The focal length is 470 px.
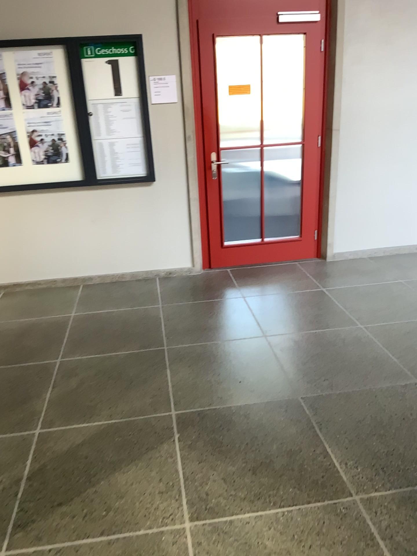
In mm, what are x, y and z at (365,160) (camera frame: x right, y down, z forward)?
(1419, -1055, 4242)

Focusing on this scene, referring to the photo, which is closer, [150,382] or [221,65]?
[150,382]

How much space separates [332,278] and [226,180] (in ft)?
4.21

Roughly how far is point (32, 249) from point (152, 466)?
8.63 feet

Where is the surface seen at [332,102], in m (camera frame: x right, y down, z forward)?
(1.07, -1.52, 4.05)

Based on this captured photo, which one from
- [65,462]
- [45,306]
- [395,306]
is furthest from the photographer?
[45,306]

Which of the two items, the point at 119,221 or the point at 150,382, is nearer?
the point at 150,382

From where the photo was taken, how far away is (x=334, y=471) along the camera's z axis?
199 cm

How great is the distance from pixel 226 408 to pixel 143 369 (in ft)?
2.09

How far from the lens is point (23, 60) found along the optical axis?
3564 mm

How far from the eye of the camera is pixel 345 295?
3.72 m

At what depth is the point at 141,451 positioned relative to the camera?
7.08ft

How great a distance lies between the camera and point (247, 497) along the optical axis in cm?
188

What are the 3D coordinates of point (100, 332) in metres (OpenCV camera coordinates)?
(-0.78, 0.40, 3.31)

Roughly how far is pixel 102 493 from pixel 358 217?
3.44 meters

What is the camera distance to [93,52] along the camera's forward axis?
3588 millimetres

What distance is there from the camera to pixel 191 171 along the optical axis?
4055 mm

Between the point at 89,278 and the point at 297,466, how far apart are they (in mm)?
2780

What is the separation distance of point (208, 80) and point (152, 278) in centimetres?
176

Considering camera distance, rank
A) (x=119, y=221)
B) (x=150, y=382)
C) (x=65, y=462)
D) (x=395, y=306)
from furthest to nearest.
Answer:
(x=119, y=221), (x=395, y=306), (x=150, y=382), (x=65, y=462)

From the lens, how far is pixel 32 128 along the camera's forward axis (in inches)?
147

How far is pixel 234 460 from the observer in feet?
6.82
